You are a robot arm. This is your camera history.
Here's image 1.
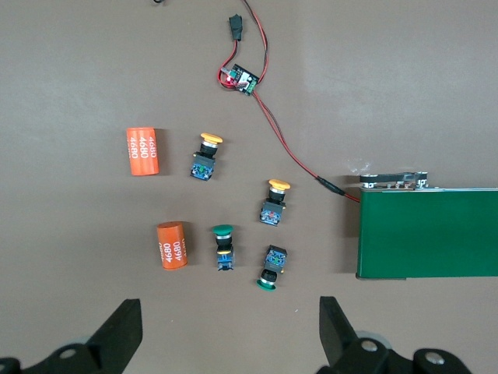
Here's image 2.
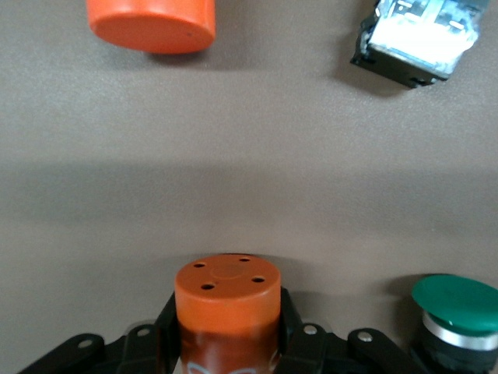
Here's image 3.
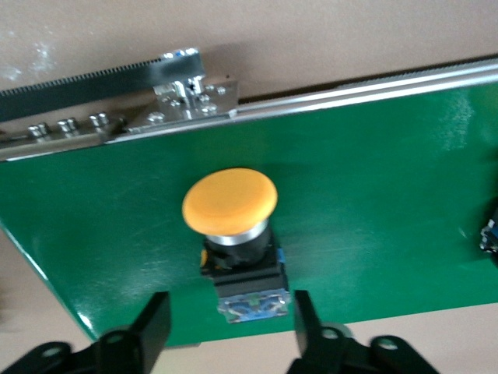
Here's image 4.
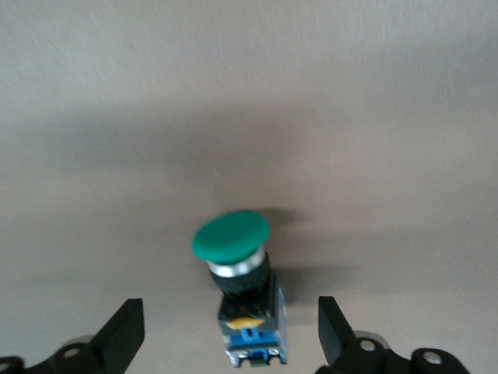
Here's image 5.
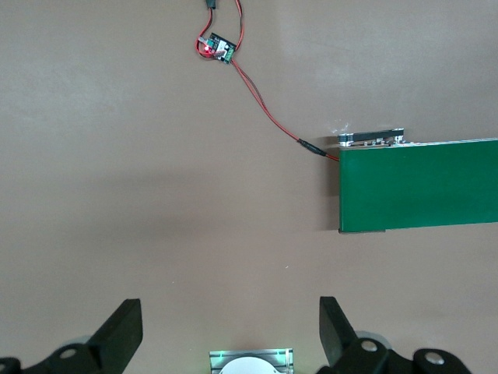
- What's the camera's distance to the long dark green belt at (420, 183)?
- 515 millimeters
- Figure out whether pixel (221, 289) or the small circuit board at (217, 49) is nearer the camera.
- the small circuit board at (217, 49)
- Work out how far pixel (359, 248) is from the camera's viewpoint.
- 627 millimeters
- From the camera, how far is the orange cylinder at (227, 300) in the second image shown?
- 109 millimeters
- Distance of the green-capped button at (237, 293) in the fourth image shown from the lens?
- 146 millimeters
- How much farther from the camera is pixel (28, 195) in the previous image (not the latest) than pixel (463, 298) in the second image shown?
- 38 millimeters
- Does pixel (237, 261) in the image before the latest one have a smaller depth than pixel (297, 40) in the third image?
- yes
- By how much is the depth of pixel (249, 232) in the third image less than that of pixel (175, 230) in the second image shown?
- 23 millimeters
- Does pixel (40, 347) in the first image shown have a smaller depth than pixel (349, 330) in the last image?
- no
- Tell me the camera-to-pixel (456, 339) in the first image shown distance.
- 601 millimeters
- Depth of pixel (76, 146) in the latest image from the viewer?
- 586 millimeters
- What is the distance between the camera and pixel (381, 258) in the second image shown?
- 148 millimeters
